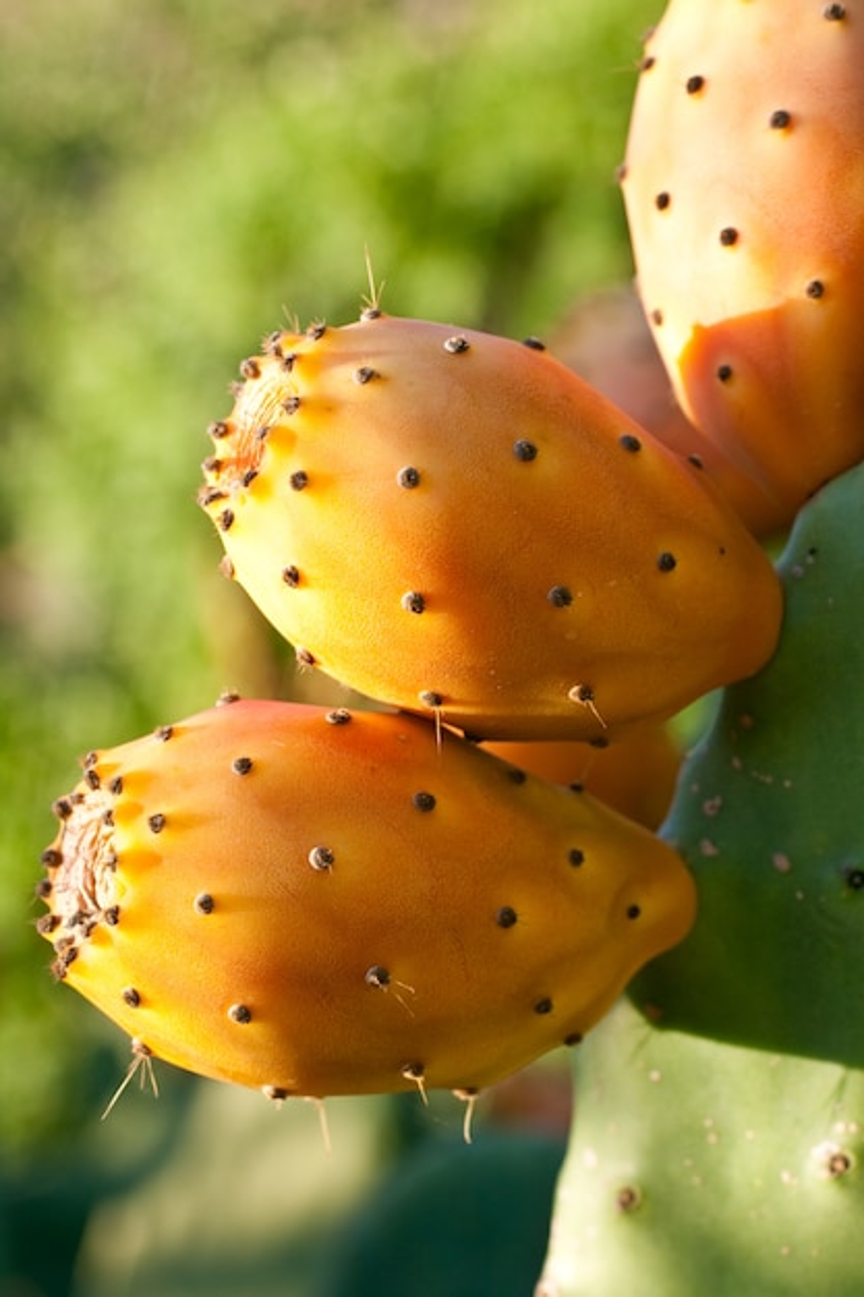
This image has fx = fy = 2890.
Guess the length of the orange prickly pear fruit at (x=349, y=900).
A. 3 inches
B. 2 inches
C. 1 inch
A. 3 inches
How much is the width of the orange prickly pear fruit at (x=349, y=900)? Roughly is fine.
2 inches
